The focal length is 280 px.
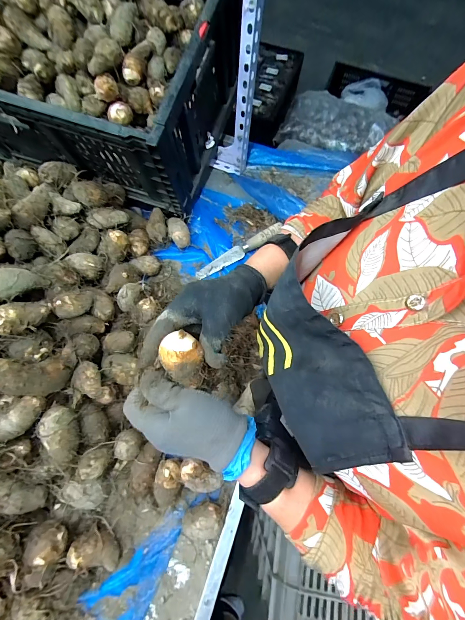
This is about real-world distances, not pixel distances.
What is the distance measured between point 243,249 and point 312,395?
38.8 cm

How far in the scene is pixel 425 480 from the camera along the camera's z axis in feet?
0.54

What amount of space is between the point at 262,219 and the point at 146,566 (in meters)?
0.61

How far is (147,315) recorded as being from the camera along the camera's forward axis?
1.536 ft

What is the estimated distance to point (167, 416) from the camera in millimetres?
258

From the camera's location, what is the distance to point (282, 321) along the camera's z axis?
25.9cm

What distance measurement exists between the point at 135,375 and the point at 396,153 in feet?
1.35

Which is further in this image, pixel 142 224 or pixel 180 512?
pixel 142 224

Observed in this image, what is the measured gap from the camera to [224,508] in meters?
0.40

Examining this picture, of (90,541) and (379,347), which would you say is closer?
(379,347)

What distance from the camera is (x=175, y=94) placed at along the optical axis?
1.255ft

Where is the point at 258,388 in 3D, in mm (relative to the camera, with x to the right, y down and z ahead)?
(37, 111, 395)

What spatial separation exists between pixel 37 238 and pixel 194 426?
17.00 inches

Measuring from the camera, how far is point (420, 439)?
6.32 inches

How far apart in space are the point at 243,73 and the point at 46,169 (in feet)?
1.27

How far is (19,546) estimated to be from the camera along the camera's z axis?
1.110ft

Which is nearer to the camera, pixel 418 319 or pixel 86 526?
pixel 418 319

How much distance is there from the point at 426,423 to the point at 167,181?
46.1 centimetres

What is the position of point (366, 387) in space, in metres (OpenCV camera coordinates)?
(0.094, 0.054, 0.196)

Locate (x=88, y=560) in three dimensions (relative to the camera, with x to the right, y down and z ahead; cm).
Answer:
(-19.3, 33.4, 37.2)

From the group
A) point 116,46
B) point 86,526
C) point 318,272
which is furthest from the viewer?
point 116,46

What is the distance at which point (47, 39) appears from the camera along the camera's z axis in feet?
1.70

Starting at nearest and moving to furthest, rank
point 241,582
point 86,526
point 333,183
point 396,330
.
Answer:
point 396,330 < point 333,183 < point 86,526 < point 241,582
